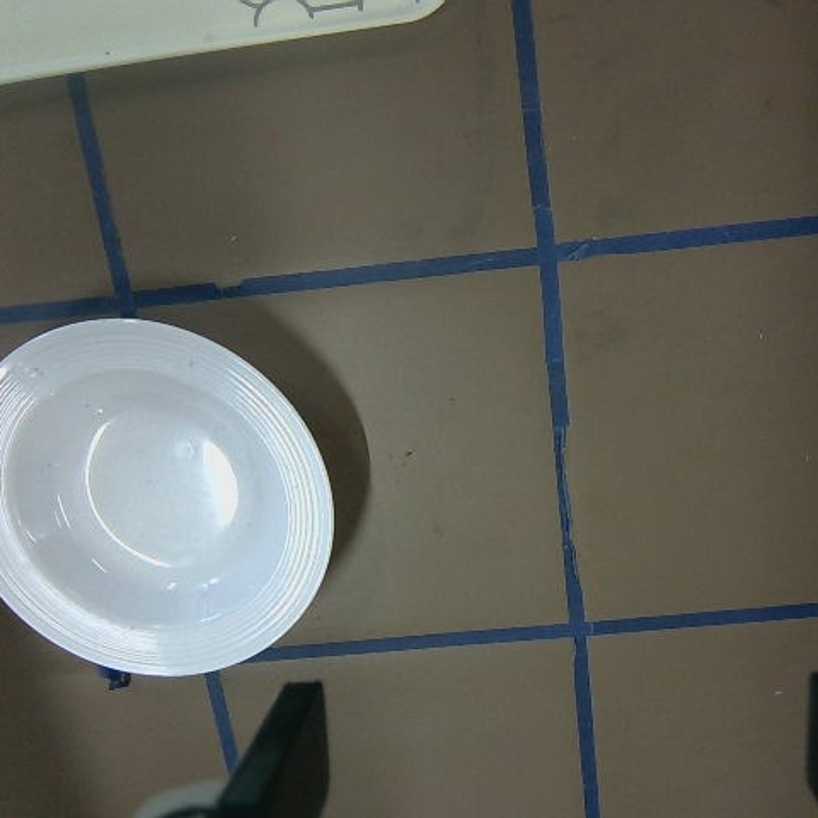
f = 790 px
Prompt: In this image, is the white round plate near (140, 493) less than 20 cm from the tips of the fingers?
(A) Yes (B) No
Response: (B)

